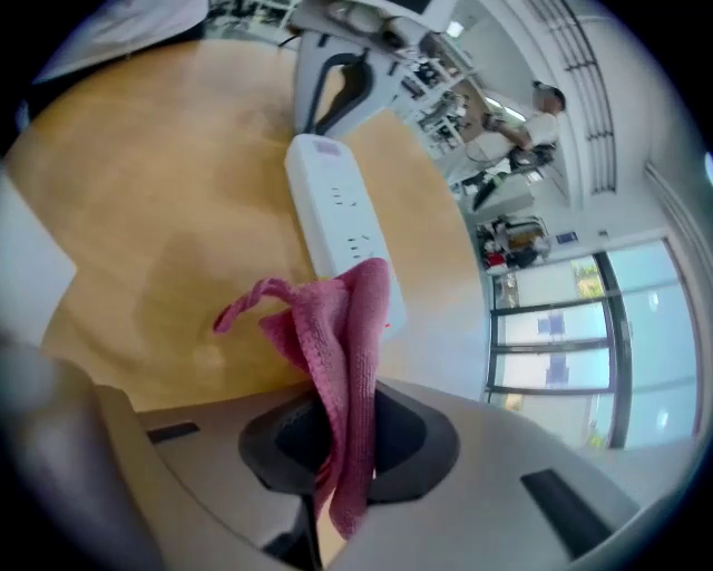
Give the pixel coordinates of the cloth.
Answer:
(335, 327)

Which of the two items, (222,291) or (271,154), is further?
(271,154)

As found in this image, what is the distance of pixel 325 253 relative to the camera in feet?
0.426

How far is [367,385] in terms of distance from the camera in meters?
0.085

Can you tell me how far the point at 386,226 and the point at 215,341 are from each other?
20.8 cm

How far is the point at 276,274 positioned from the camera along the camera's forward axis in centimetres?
12.2

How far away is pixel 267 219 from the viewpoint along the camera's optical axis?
123 mm

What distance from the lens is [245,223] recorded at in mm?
113

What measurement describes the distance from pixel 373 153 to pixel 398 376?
31.3 cm

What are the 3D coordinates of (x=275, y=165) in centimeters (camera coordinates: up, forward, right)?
(12.0, 13.0, -7.4)

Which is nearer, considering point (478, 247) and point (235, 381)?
point (235, 381)

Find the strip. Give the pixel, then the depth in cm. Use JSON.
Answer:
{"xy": [335, 213], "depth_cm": 12.2}

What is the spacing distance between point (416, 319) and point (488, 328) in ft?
12.690

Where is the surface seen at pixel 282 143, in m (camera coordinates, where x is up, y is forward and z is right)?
(0.156, 0.135, -0.075)

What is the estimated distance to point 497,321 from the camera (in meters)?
2.866

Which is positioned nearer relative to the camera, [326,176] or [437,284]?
[326,176]

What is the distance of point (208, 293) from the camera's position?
95 mm

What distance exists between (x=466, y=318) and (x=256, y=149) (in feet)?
1.381

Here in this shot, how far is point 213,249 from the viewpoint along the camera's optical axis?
0.324 feet
